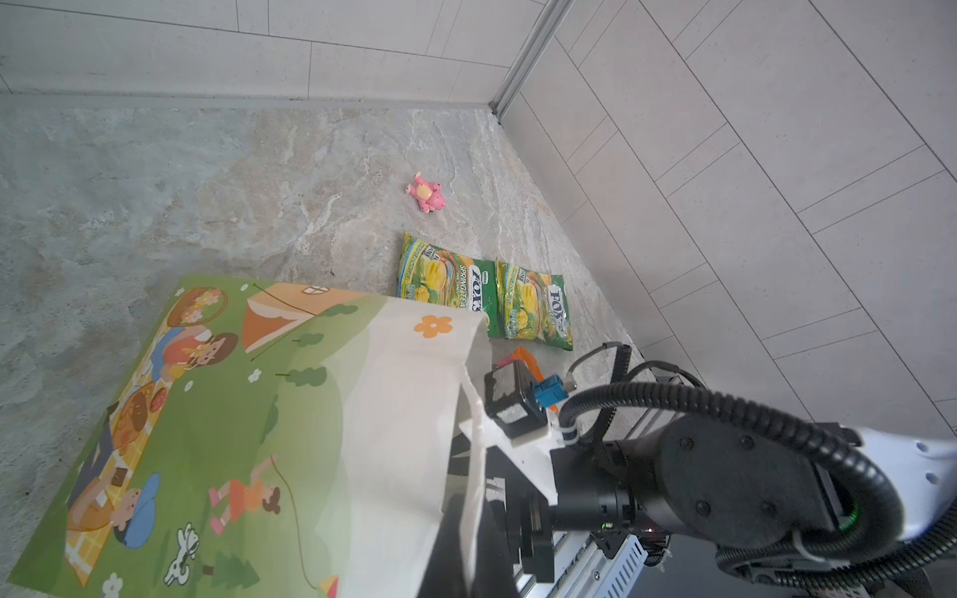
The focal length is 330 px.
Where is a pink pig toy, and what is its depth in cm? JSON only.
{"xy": [426, 192], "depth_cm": 54.4}
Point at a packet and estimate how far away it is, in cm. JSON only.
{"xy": [450, 279], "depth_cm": 50.4}
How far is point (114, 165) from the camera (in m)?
0.371
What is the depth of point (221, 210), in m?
0.407
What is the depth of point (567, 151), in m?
0.744
